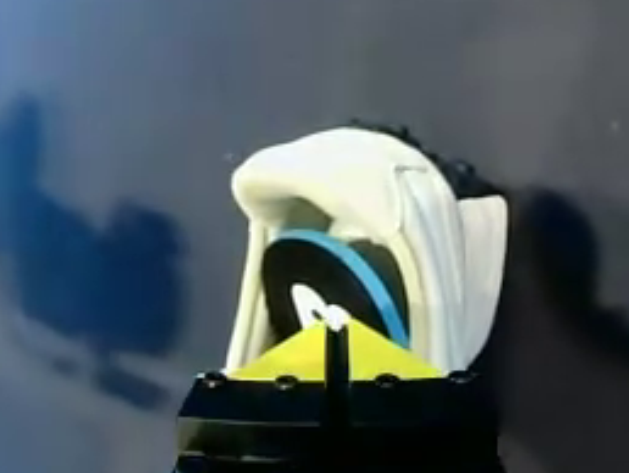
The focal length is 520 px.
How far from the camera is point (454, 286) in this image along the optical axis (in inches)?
6.20

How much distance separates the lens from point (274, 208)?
153 millimetres

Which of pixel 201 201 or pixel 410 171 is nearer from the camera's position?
pixel 410 171

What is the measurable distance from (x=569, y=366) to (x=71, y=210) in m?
0.338

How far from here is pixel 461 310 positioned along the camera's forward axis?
0.161 meters

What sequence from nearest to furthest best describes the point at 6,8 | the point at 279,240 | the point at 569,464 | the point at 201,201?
the point at 279,240, the point at 569,464, the point at 201,201, the point at 6,8

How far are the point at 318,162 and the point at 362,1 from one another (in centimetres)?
16.9

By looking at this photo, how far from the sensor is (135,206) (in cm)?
32.8

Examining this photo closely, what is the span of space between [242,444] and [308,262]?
8.2cm

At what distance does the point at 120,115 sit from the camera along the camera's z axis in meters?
0.342

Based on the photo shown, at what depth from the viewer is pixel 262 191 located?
0.479ft

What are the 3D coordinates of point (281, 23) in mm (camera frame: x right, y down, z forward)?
(-20, -125, 287)

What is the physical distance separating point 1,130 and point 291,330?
1.319ft

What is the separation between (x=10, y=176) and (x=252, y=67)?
26.5 centimetres

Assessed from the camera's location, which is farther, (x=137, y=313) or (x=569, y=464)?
(x=137, y=313)

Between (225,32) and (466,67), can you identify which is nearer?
(466,67)

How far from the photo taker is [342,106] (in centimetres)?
26.6

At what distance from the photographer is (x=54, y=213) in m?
0.368

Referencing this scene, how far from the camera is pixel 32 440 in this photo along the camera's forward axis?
1.223ft

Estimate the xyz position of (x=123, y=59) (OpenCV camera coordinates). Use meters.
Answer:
(-0.144, -0.125, 0.348)

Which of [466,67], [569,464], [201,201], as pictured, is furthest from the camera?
[201,201]

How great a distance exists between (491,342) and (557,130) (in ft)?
0.337

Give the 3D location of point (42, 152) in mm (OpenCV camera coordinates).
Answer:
(-226, -60, 383)
